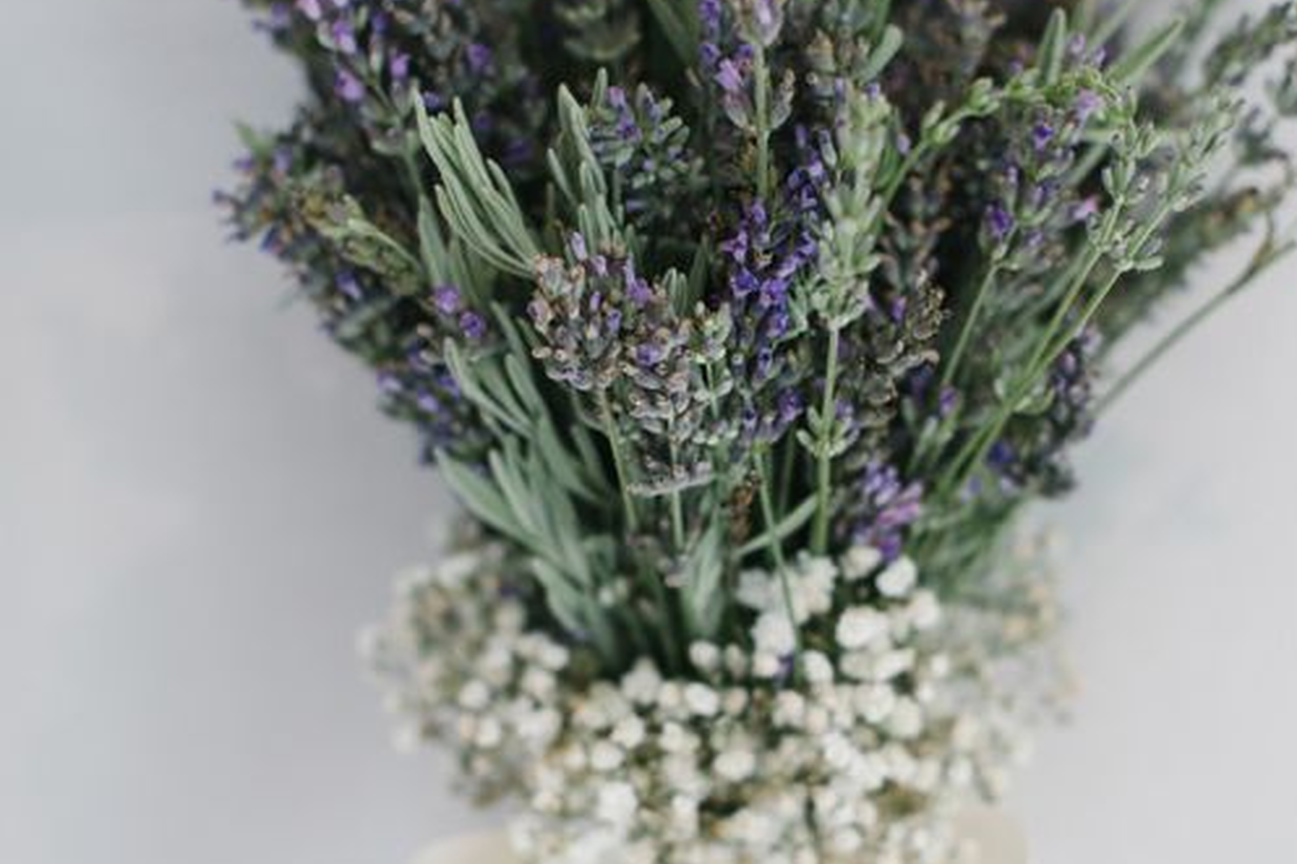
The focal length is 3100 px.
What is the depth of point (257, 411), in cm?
65.1
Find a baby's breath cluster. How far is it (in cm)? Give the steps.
Location: (729, 732)
Edge pixels: (400, 721), (1021, 742)
Size in the image = √((1021 - 400)² + (742 - 721)²) = 621 px
Physical size ≈ 11.6 cm
Depth = focal length × physical size / size in the image = 3100 × 11.6 / 621 = 57.9 cm
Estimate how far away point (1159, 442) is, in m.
0.645
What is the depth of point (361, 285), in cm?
55.3
